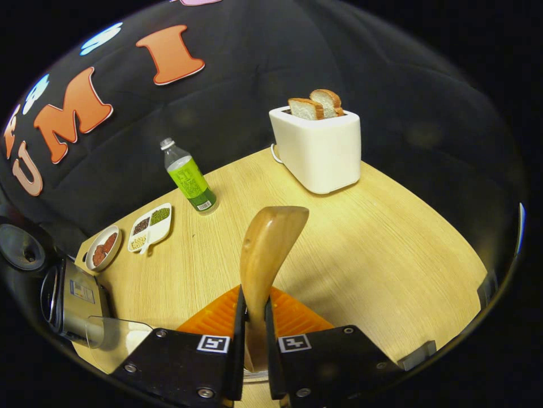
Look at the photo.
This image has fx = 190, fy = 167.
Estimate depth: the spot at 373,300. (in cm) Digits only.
17.4
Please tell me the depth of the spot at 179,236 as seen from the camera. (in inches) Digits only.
14.6
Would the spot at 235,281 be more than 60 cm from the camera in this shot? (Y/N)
N
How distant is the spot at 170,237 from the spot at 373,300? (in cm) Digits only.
42.9
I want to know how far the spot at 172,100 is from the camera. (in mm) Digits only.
410
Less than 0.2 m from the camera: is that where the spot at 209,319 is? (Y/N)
Y
